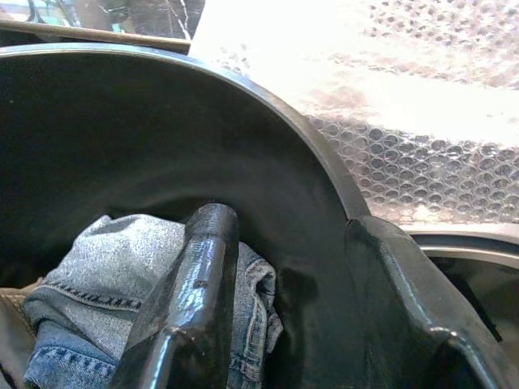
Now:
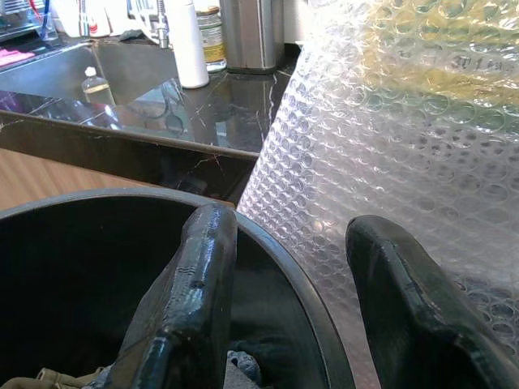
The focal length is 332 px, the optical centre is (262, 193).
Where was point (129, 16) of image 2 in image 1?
out of view
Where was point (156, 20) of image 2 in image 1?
out of view
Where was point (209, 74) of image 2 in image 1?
out of view
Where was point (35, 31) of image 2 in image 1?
out of view
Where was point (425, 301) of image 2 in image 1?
on the gripper
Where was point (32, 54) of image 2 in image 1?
out of view
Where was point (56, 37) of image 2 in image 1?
out of view
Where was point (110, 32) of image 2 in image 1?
out of view
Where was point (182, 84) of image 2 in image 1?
out of view
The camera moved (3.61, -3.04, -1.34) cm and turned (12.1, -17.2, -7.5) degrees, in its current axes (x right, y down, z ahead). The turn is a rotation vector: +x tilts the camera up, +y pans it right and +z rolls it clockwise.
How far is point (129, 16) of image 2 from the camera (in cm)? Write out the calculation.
In image 1: out of view, so can't triangulate
Estimated depth ≈ 94.2 cm
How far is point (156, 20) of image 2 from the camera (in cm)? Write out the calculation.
In image 1: out of view, so can't triangulate
Estimated depth ≈ 89.5 cm
